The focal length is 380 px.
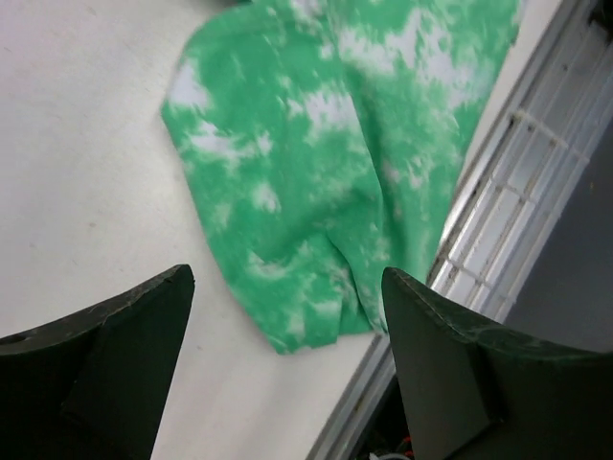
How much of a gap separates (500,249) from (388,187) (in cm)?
14.9

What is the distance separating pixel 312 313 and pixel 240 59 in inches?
8.26

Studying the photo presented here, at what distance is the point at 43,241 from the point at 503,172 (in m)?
0.422

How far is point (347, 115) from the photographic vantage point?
290 mm

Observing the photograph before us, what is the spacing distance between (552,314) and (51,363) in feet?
1.491

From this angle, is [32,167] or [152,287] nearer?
[152,287]

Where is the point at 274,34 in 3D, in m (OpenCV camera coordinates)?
(-0.019, -0.154, 0.288)

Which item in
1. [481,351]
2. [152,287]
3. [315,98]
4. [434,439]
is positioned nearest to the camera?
[481,351]

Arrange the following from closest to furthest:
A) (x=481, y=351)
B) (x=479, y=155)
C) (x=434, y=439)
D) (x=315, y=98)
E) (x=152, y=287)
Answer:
(x=481, y=351) → (x=434, y=439) → (x=152, y=287) → (x=315, y=98) → (x=479, y=155)

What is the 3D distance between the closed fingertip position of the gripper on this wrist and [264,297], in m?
0.168

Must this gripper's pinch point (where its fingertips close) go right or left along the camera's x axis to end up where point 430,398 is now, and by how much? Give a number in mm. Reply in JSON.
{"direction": "right", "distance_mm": 38}

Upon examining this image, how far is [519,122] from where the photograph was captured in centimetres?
37.4

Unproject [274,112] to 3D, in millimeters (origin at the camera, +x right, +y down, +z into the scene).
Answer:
(-20, -96, 299)

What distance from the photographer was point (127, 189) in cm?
30.8

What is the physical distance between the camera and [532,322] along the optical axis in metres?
0.388

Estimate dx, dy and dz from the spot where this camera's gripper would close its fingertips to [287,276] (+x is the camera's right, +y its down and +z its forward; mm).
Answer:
(-4, 20, 170)

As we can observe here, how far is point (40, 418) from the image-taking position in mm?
66

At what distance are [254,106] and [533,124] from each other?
285mm

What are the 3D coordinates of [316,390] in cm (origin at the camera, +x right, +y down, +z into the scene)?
(1.6, 14.5, 34.7)

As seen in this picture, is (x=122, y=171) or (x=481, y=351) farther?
(x=122, y=171)

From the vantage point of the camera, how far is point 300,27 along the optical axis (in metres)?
0.288

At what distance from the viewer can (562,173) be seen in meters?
0.386

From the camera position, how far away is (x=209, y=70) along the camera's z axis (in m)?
0.289

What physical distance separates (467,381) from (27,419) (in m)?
0.080

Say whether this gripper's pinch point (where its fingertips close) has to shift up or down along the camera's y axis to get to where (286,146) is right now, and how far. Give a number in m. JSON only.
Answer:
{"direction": "up", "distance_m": 0.086}

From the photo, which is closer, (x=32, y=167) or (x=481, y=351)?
(x=481, y=351)

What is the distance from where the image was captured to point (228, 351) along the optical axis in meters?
0.330
